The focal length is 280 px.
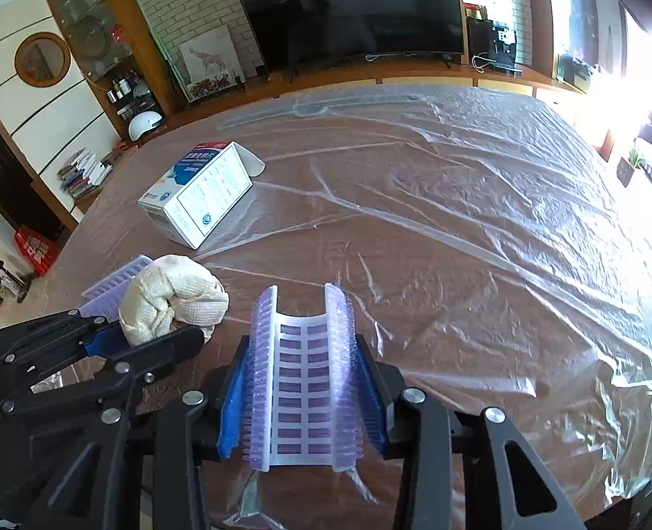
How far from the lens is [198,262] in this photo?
18.4 cm

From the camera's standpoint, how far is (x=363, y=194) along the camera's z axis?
0.19m

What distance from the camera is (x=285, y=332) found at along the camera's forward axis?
104 millimetres

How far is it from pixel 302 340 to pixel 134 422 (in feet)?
0.22

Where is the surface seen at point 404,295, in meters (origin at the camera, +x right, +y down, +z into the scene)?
(0.040, 0.016, 0.140)

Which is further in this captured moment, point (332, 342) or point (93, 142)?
point (93, 142)

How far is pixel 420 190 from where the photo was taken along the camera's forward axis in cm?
18.5

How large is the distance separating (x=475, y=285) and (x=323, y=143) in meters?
0.19

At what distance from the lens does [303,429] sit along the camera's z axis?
8.4 cm

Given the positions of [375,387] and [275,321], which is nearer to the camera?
[375,387]

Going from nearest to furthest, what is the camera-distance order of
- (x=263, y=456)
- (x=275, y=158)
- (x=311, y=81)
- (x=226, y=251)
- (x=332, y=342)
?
(x=263, y=456), (x=332, y=342), (x=226, y=251), (x=275, y=158), (x=311, y=81)

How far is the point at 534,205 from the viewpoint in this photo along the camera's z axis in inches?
6.27

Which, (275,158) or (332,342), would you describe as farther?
(275,158)

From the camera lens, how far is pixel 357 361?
3.88 inches

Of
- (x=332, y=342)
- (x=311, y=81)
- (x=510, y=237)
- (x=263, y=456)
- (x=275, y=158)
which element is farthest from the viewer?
(x=311, y=81)

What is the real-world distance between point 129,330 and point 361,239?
13.7 cm

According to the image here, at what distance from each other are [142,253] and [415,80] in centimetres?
159.5

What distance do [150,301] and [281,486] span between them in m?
0.10

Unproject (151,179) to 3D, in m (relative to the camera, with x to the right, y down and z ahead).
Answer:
(-0.221, -0.114, 0.299)

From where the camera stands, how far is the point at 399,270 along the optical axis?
150 mm

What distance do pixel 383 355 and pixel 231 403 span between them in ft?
0.24

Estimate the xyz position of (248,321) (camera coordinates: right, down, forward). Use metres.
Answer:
(-0.042, 0.031, 0.148)

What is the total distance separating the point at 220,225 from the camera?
7.99 inches
